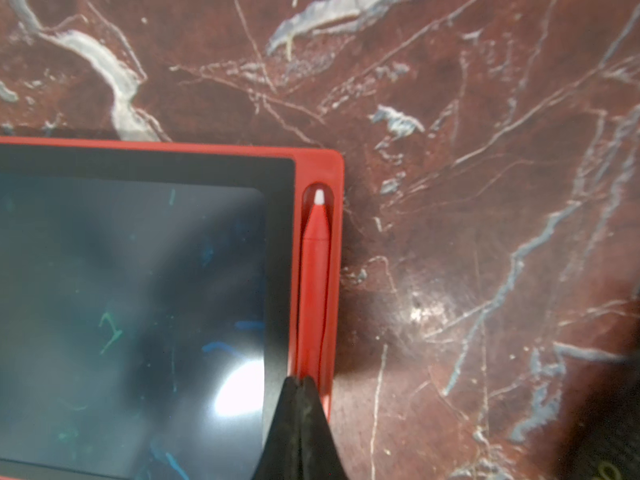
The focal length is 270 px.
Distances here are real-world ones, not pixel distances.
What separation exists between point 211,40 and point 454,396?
0.141 meters

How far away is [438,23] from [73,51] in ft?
0.379

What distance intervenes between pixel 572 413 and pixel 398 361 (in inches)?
2.49

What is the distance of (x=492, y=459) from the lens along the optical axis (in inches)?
4.32

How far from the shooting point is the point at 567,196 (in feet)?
0.294

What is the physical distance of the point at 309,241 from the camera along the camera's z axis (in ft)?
0.281

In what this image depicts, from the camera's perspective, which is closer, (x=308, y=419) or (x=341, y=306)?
(x=308, y=419)

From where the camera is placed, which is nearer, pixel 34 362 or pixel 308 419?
pixel 308 419

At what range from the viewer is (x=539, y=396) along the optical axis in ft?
0.341

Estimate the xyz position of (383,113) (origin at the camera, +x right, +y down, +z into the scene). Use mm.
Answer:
(19, -37, 85)

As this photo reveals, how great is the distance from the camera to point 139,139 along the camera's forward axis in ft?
0.285

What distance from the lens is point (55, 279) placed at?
93 millimetres

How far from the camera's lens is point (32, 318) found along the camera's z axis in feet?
0.317

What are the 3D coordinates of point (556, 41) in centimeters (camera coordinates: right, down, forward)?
(6.6, -5.2, 8.1)

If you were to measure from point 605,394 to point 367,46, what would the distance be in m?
0.135

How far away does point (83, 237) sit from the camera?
0.295 feet

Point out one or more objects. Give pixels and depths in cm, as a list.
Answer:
- red stylus (314, 269): 8.7 cm
- writing tablet (318, 159): 8.5 cm
